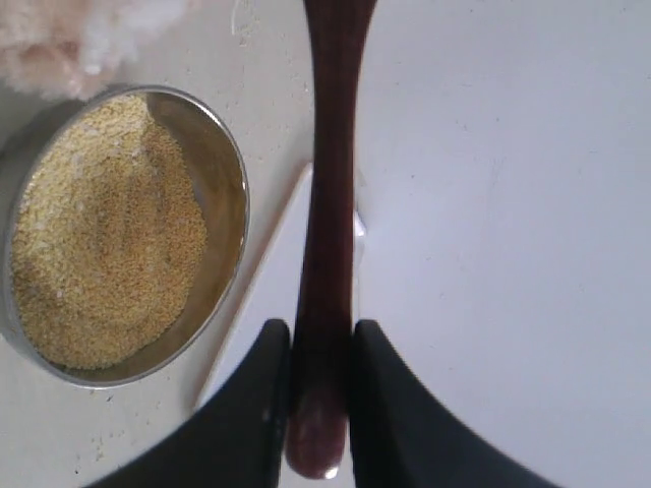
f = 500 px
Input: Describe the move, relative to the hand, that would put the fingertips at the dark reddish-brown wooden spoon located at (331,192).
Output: Right by 0.2cm / up by 4.1cm / forward by 0.0cm.
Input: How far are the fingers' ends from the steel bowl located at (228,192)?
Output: 17.7cm.
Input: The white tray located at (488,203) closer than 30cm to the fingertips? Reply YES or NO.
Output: NO.
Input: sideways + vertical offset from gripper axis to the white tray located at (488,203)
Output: Right by 16.7cm / down by 8.4cm.
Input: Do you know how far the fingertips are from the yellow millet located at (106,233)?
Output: 16.6cm.
